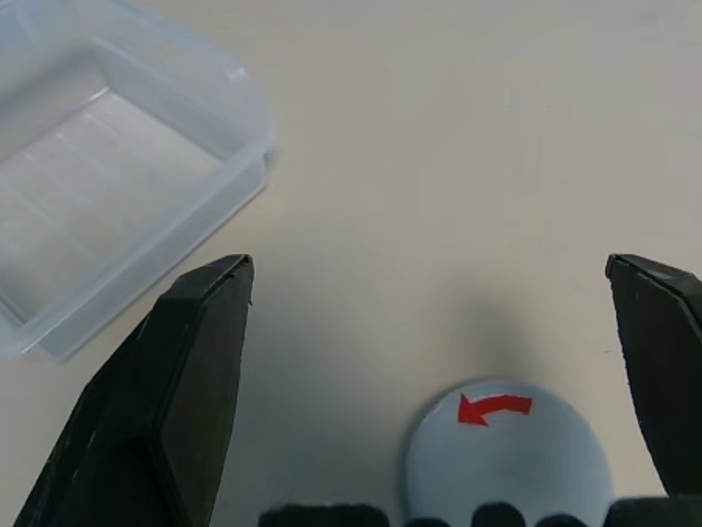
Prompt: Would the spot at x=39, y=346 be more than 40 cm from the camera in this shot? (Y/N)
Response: N

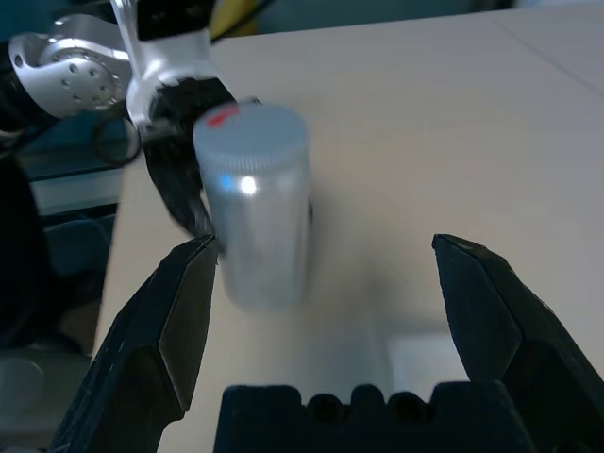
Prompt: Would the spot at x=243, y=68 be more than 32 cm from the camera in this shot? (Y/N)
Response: Y

